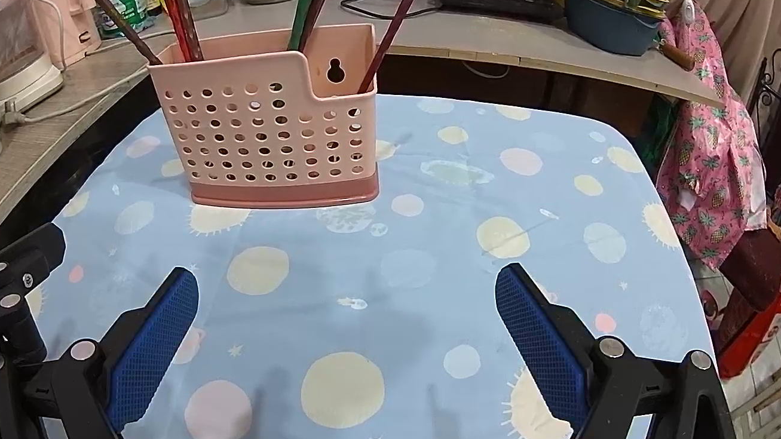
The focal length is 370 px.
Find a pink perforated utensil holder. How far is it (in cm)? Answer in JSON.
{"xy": [270, 126], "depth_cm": 29.0}
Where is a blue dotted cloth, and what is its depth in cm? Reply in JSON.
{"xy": [346, 390], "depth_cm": 20.6}
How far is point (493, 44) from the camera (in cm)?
56.0
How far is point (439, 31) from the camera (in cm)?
60.2
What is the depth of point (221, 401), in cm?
19.9
